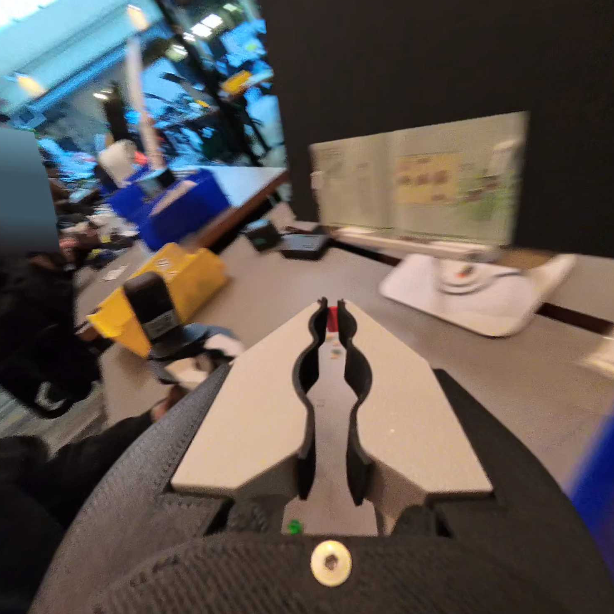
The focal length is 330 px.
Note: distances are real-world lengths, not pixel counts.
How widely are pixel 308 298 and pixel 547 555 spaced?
0.600 meters

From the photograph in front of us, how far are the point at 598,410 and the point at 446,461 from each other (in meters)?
0.336

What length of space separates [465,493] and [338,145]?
426 millimetres

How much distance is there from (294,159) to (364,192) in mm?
152

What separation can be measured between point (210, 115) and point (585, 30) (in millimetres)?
4991

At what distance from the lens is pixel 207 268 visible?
2.710ft

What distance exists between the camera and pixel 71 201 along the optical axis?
2.236m

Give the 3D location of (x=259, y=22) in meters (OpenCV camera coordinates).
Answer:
(-0.057, -0.359, 0.463)

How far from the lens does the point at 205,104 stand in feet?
14.821

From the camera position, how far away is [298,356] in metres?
0.098

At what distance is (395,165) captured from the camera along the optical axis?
356mm

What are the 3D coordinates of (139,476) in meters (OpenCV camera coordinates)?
(-0.033, 0.034, 0.066)

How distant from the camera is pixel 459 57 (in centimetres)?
27.2

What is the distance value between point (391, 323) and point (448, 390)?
0.421 meters

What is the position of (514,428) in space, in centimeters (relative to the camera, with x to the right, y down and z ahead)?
(20.9, 12.3, 31.0)

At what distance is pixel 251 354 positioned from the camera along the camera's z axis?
100 mm

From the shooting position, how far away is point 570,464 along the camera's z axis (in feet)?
0.876

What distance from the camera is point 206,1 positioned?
5.340 metres
